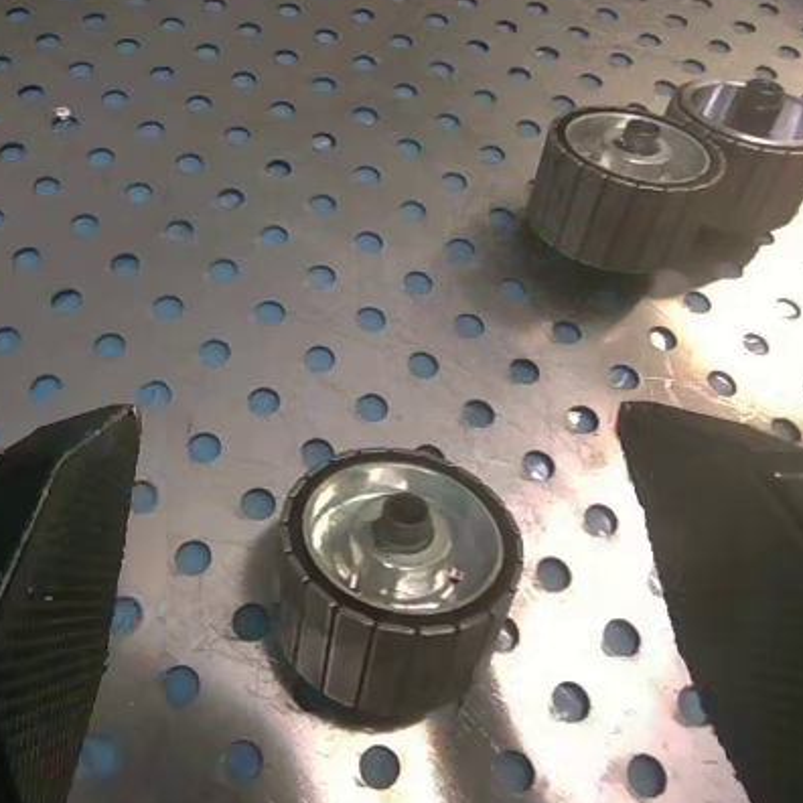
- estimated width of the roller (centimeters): 3
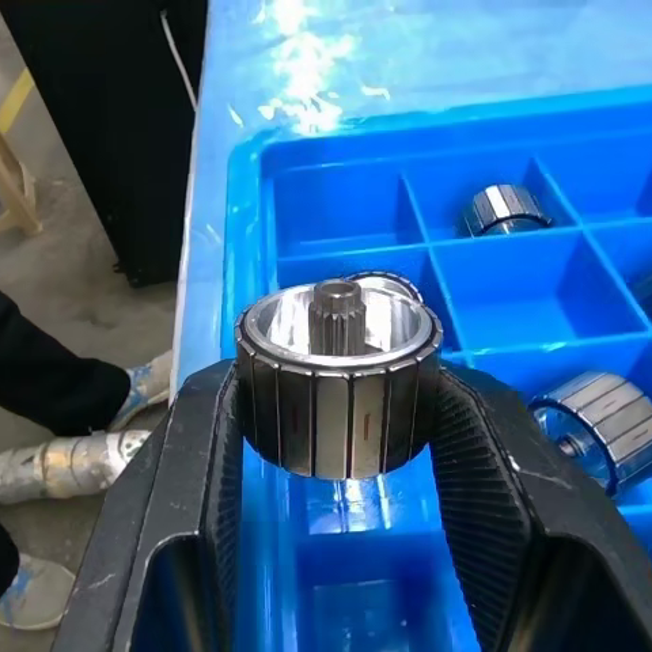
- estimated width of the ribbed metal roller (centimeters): 3
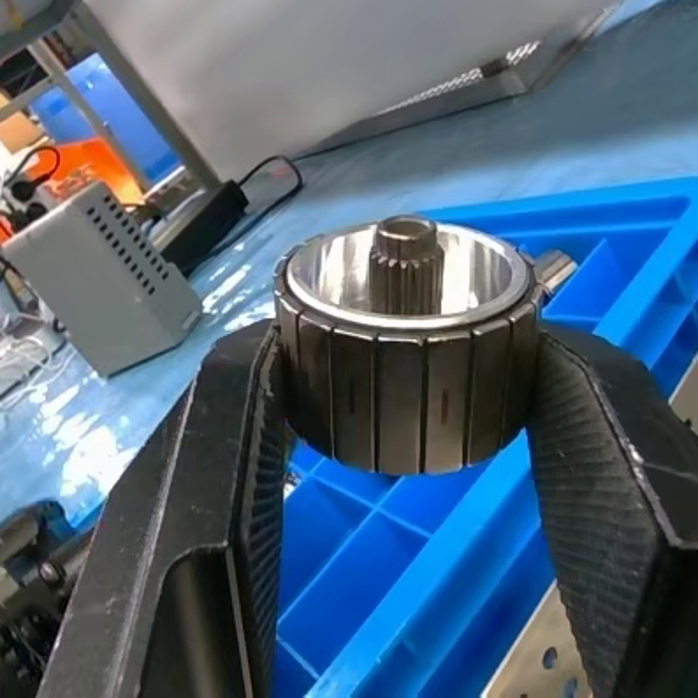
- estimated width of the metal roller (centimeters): 3
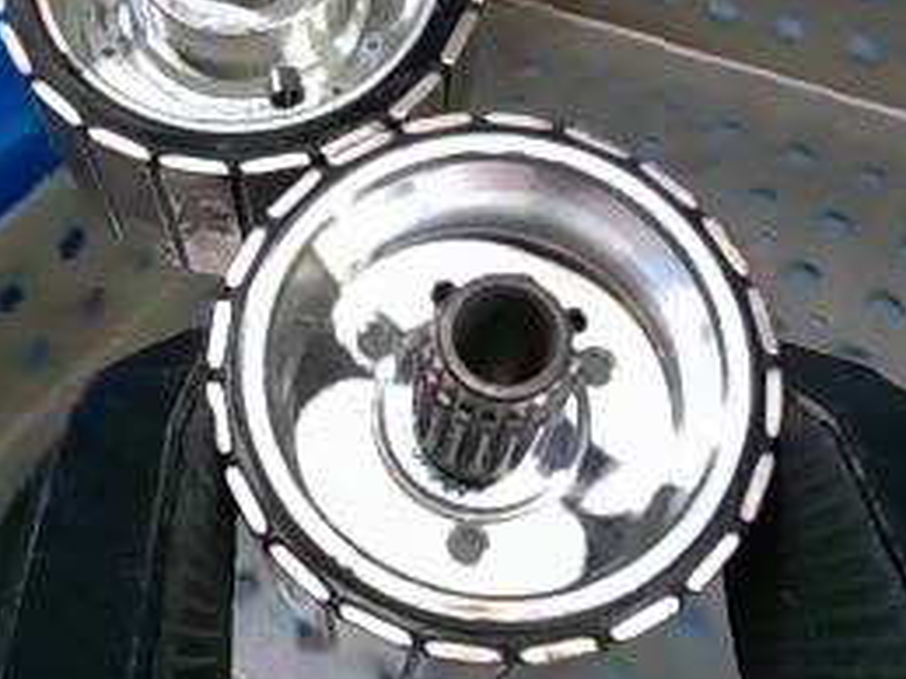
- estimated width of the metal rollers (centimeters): 3
